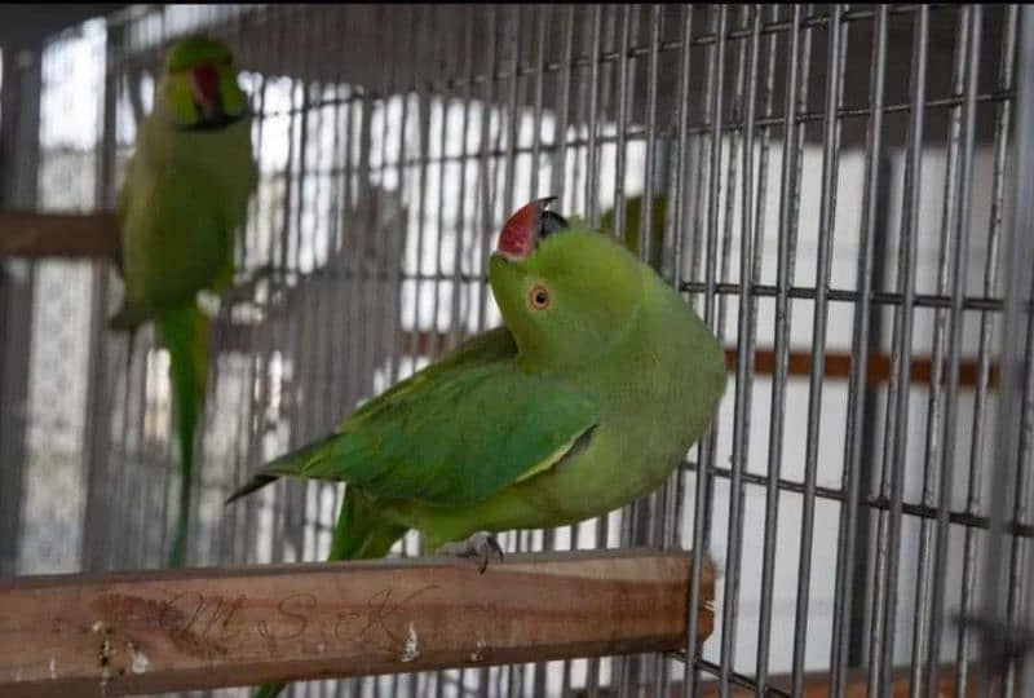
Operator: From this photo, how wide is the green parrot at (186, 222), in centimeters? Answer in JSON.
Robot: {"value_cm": 8.2}
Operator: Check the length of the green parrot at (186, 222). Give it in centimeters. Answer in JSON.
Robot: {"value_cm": 37.0}
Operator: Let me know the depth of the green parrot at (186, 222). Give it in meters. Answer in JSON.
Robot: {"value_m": 1.366}
